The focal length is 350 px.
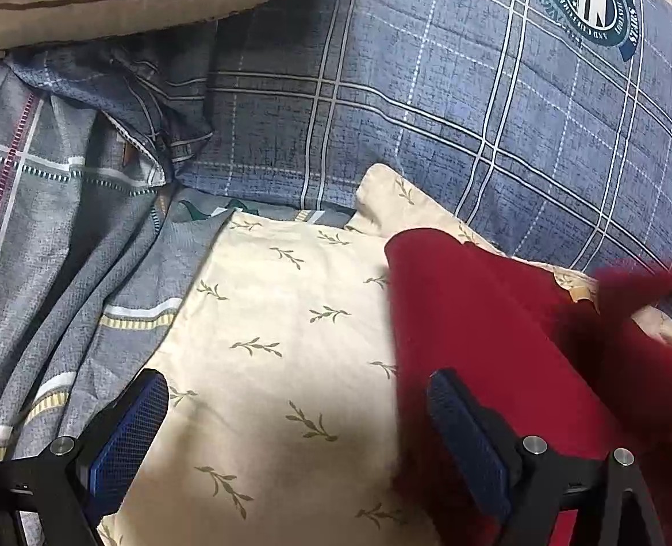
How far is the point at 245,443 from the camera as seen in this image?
5.62 inches

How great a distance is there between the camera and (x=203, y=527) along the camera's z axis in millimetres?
109

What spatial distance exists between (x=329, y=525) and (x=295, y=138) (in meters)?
0.29

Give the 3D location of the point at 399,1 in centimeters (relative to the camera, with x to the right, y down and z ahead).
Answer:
(6.5, -24.3, 24.9)

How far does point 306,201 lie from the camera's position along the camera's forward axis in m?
0.32

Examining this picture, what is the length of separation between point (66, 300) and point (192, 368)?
3.67 inches

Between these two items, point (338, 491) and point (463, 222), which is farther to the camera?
point (463, 222)

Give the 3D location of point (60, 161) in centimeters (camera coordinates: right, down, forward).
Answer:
(-19.5, -8.2, 19.0)

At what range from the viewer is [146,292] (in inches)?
8.00

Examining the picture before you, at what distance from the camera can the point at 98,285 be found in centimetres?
19.1

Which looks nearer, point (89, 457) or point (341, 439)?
point (89, 457)

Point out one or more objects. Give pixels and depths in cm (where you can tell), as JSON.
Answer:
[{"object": "blue plaid quilt", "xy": [407, 71], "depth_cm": 27.1}, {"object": "cream leaf-print sheet", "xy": [269, 341], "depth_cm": 18.9}, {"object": "red garment", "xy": [494, 341]}]

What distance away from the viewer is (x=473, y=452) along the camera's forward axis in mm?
85

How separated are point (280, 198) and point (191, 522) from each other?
27.4 centimetres

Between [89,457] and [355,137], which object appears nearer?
[89,457]

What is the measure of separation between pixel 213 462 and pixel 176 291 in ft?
0.36

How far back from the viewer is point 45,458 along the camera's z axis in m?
0.05

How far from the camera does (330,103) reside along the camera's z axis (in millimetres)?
283
